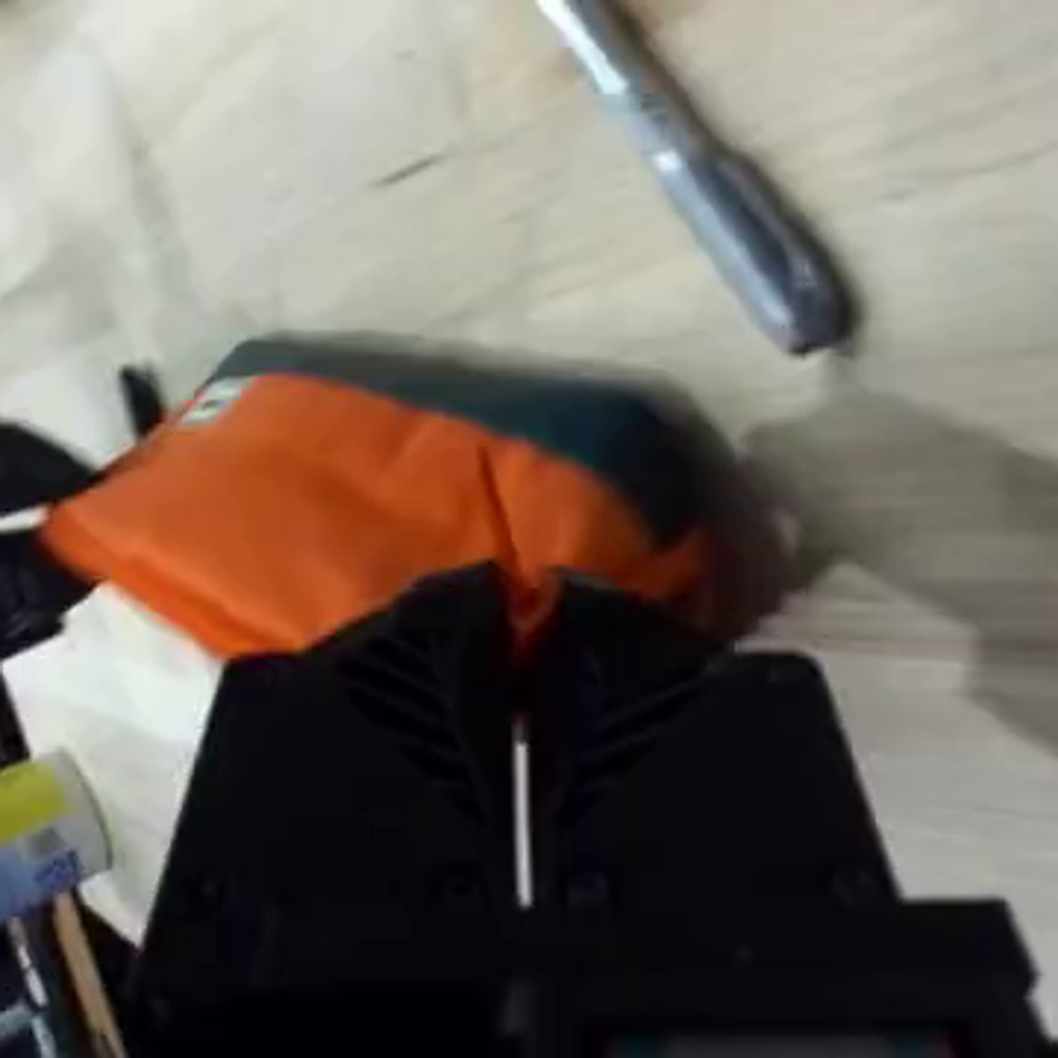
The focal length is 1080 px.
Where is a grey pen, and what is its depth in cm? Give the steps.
Pixel: (771, 260)
Edge pixels: (664, 190), (725, 144)
Size in the image = sqrt((725 - 664)^2 + (190 - 144)^2) = 76 px
Physical size ≈ 1.5 cm
Depth = focal length * physical size / size in the image = 1080 * 1.5 / 76 = 21.3 cm
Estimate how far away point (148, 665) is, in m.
0.62
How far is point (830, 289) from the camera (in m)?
0.21
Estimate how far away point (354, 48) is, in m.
0.30
